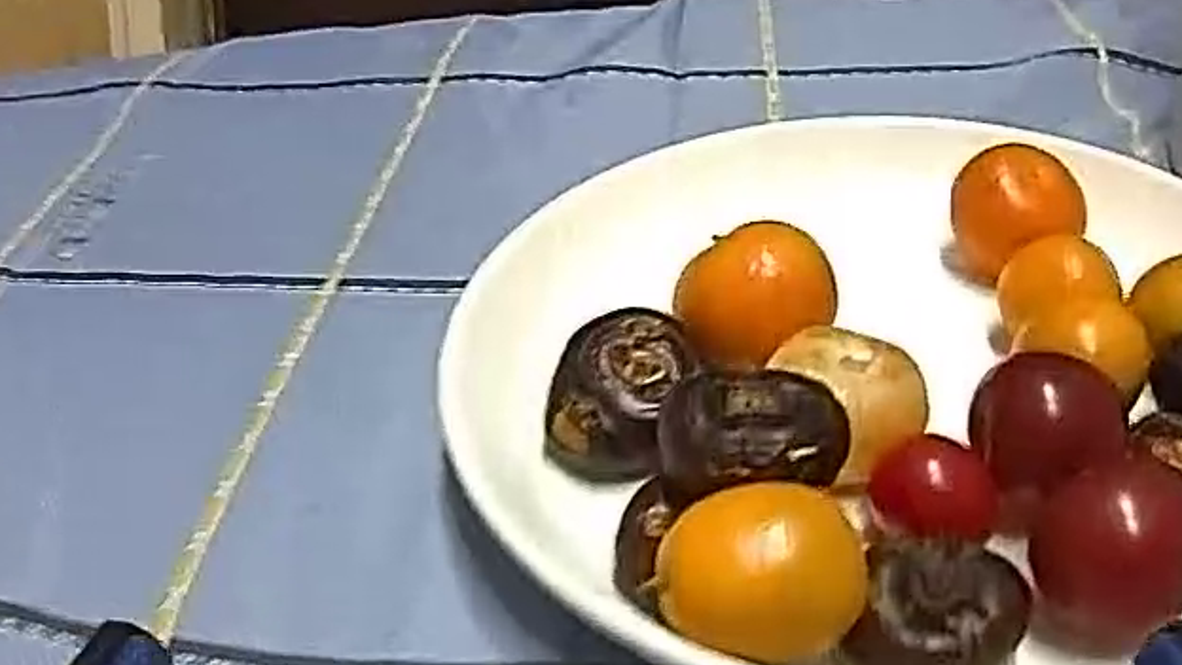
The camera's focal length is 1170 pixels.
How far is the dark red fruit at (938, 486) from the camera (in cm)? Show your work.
Actual size ≈ 3.1 cm
Edges: (871, 477), (998, 495)
Size in the image = sqrt((998 - 871)^2 + (495 - 477)^2) = 128 px
Depth = focal length * actual size / size in the image = 1170 * 3.1 / 128 = 28.3 cm
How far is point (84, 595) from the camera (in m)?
0.28
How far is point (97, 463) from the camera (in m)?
0.33
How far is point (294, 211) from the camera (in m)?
0.45
